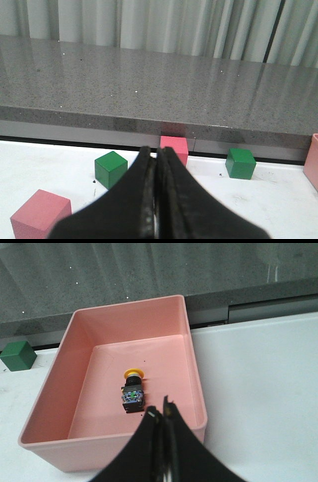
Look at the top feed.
Q: need width of the green cube at pixel (241, 162)
a: 124 millimeters
b: 67 millimeters
A: b
Q: What's the distance to the green cube at pixel (241, 162) from the camera position?
a: 531 millimeters
b: 900 millimeters
A: a
